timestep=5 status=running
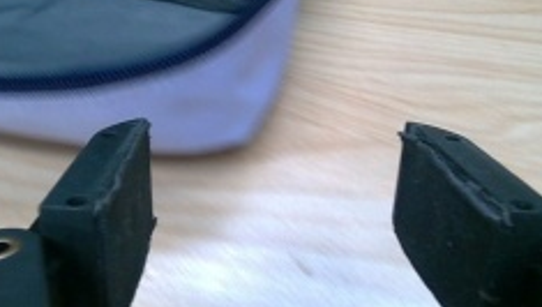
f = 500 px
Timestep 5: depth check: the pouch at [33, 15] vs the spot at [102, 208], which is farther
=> The pouch at [33, 15] is further away.
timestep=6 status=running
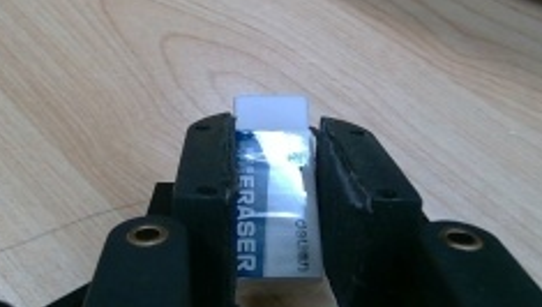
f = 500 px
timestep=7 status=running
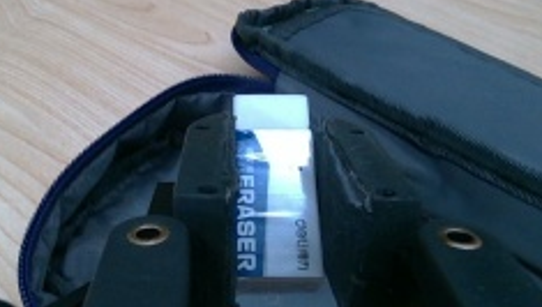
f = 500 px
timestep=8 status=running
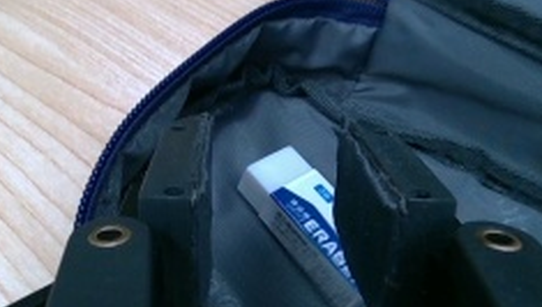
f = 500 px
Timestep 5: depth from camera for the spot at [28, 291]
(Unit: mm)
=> About 59 millimeters.
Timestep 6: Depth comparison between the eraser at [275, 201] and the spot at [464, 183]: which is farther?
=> Probably the spot at [464, 183].
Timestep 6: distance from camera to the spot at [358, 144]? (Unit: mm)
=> 89 millimeters or so.
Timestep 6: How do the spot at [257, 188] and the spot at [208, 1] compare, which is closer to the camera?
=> I'd say the spot at [257, 188].
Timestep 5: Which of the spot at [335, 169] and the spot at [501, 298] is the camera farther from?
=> the spot at [335, 169]
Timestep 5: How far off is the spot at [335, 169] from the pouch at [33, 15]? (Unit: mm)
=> They're about 155 millimeters apart.
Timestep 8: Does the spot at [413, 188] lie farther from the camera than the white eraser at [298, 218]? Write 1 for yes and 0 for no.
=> 0
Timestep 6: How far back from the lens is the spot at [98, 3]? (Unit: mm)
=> Estimated at 158 millimeters.
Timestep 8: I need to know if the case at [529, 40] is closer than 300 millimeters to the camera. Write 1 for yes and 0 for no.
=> 1
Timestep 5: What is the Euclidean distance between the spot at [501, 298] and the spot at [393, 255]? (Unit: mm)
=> 72 millimeters or so.
